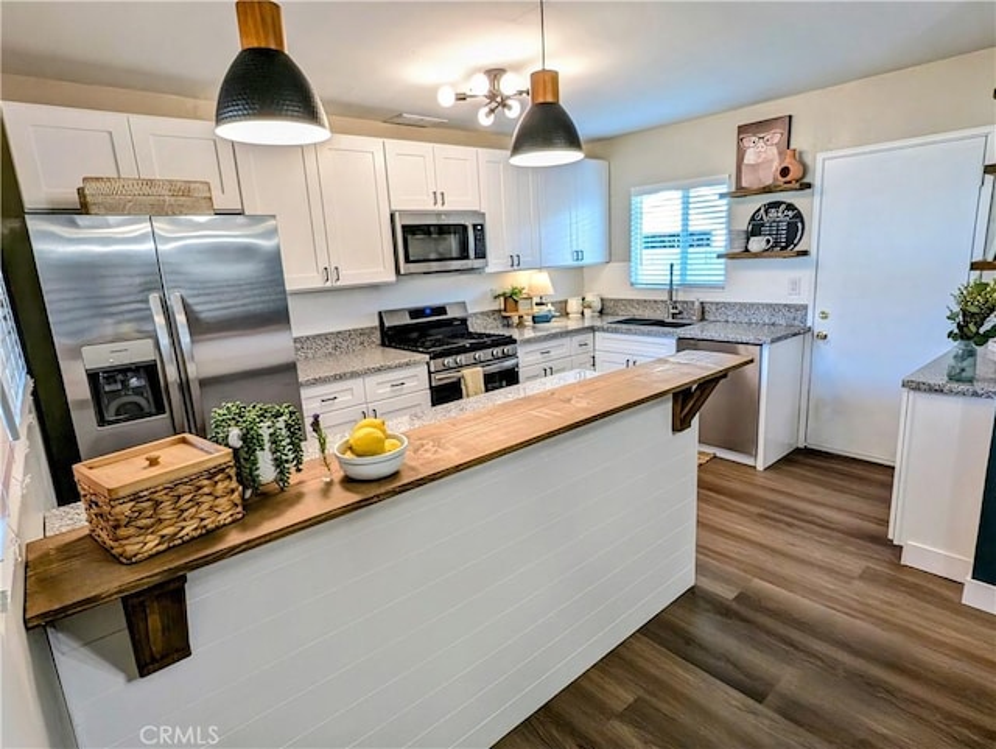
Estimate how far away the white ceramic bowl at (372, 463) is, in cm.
126.3
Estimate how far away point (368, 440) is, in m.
1.28
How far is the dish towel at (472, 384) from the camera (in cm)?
285.0
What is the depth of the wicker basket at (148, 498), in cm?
98.1
